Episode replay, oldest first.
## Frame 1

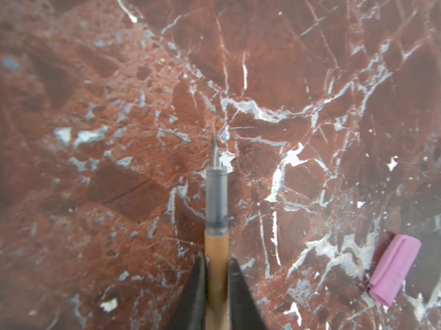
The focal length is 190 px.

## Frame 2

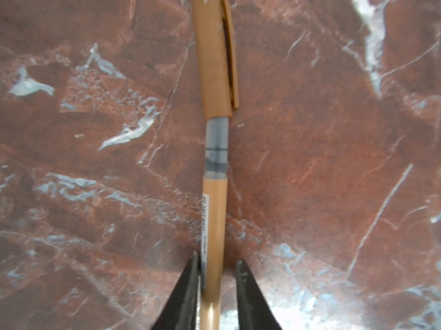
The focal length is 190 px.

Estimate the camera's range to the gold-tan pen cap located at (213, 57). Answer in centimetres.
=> 8.4
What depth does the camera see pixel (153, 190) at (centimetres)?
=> 9.7
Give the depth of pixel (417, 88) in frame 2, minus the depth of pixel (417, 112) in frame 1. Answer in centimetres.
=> -8.6
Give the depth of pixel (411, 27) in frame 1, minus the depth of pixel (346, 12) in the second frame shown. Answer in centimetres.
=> 8.3
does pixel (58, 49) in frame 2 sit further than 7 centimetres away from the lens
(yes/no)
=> yes
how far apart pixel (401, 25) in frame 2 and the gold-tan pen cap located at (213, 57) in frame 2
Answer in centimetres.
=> 8.7
